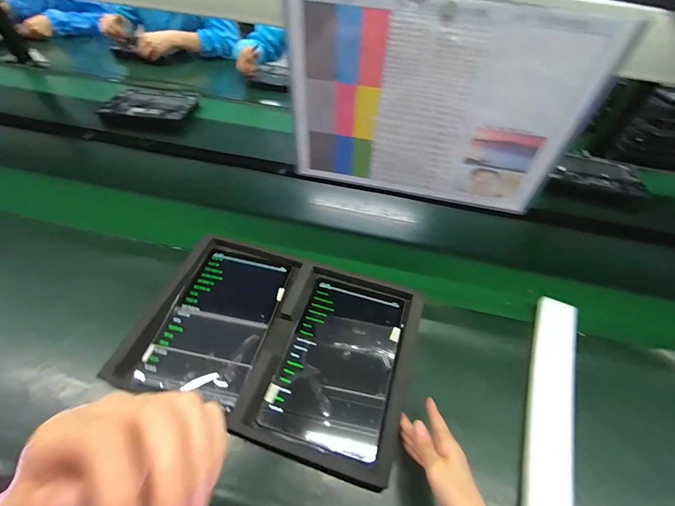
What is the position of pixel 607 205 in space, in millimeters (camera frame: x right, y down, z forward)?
(717, -127, 834)

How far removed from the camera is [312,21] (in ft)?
1.010

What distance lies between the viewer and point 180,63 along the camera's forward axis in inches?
52.17

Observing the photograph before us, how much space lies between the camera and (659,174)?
3.144 feet

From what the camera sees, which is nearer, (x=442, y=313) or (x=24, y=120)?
(x=442, y=313)

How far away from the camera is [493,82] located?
30.7 cm

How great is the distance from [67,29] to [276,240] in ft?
4.999

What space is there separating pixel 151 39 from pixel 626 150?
1679mm

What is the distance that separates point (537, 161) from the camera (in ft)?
1.172

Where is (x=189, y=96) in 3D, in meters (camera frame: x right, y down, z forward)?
(-0.479, -0.508, 1.046)

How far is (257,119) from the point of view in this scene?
1.101m

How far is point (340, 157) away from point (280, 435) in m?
0.383

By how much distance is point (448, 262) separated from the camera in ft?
2.237

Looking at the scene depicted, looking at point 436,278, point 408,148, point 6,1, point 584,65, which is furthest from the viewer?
point 6,1

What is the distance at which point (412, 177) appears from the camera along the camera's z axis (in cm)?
41.4

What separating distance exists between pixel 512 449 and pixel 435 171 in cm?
40.0

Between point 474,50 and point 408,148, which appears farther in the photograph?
point 408,148

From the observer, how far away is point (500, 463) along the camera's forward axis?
0.441 meters

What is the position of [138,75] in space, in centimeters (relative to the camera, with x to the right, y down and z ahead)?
(-74.7, -66.6, 121.9)

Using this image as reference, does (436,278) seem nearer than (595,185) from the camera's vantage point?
Yes

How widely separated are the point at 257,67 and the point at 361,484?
1.343 m

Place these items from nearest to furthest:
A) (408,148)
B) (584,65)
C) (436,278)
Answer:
1. (584,65)
2. (408,148)
3. (436,278)

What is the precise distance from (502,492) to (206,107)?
1212 mm
